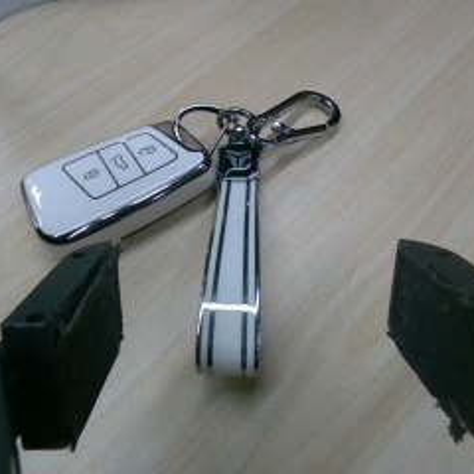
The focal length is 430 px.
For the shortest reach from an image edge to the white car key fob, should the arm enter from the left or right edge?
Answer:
left
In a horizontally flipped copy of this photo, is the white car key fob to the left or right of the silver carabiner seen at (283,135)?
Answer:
right
